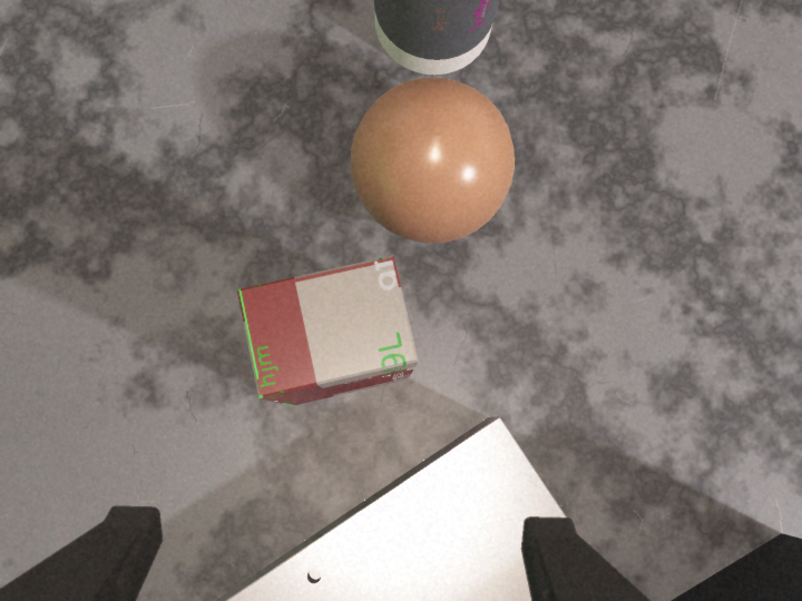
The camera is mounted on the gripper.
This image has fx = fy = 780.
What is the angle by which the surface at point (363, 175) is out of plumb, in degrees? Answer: Approx. 25 deg.
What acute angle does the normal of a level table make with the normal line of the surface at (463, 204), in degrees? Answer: Approx. 51 deg.
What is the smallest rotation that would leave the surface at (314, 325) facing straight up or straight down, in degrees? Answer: Approx. 0 deg.
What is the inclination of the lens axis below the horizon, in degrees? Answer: Approx. 81 deg.
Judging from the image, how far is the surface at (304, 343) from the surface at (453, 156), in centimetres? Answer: Approx. 9.3 centimeters.
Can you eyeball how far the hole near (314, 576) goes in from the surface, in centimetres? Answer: Approx. 0.9 centimeters.
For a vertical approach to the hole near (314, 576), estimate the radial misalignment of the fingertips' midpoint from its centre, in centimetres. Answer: Approx. 4.0 centimeters.
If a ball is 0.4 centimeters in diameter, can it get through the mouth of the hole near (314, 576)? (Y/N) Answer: Y.
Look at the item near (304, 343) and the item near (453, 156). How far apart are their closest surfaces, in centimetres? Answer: Approx. 2.2 centimeters.
